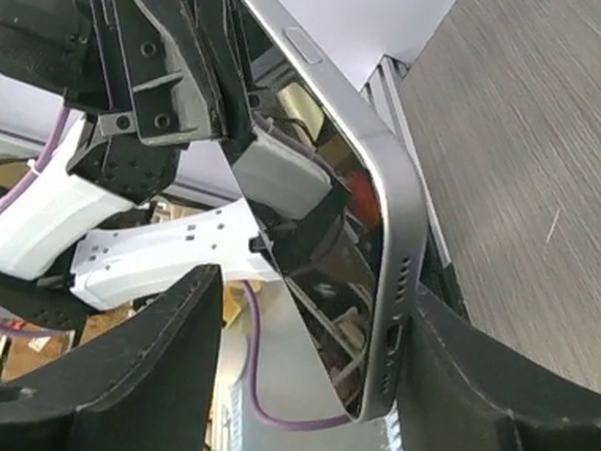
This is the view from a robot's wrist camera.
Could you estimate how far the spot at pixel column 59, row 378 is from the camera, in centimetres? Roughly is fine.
8 centimetres.
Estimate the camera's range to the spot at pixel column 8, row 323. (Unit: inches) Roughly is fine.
24 inches.
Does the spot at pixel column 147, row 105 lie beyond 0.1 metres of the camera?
Yes.
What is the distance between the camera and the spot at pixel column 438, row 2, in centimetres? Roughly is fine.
71 centimetres.
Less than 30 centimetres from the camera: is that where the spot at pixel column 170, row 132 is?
Yes.
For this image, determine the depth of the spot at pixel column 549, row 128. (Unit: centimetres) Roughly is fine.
45 centimetres.
